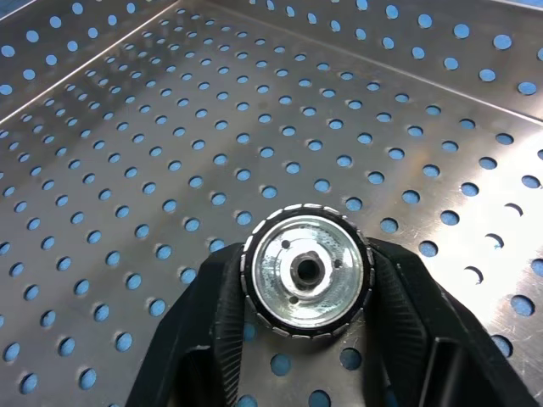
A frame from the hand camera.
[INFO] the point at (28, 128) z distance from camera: 0.190 m.
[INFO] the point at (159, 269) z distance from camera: 0.127 m.
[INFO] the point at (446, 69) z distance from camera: 0.153 m.
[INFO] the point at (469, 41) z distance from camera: 0.143 m.
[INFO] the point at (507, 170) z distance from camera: 0.127 m.
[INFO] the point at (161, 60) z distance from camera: 0.202 m.
